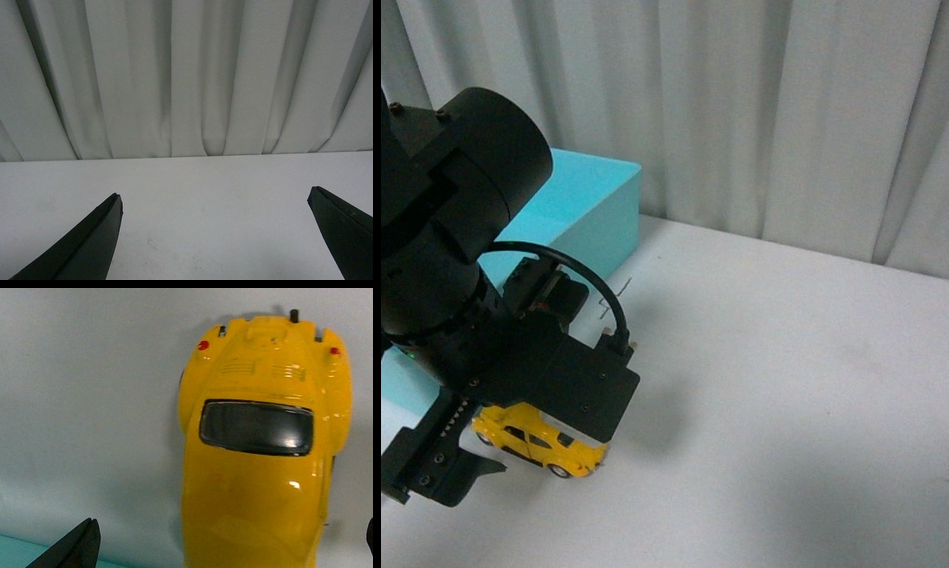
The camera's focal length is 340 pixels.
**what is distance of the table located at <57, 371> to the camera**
0.123 m.

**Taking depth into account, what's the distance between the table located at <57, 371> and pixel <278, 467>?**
0.088 m.

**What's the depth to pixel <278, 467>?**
0.074 m.

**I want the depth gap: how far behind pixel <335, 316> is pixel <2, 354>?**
0.040 m.

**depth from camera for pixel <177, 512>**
0.132 m.

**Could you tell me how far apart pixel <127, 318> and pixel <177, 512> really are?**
0.073 m.

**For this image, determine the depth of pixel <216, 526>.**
0.083 m.

